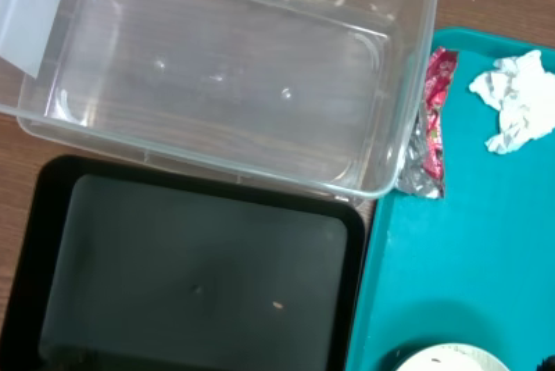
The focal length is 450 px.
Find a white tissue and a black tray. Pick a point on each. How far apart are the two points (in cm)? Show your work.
White tissue: at (525, 92), depth: about 40.2 cm
Black tray: at (189, 274), depth: about 39.6 cm
Gap in the image plane: about 34.0 cm
Depth gap = 40.2 - 39.6 = 0.6 cm
Total distance = sqrt(gap in the image plane^2 + depth gap^2) = sqrt(34.0^2 + 0.6^2) = 34.0 cm
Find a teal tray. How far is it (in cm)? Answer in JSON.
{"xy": [512, 270], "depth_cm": 41.7}
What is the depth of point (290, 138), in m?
0.41
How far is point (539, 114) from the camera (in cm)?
40.7
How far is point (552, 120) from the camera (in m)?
0.41
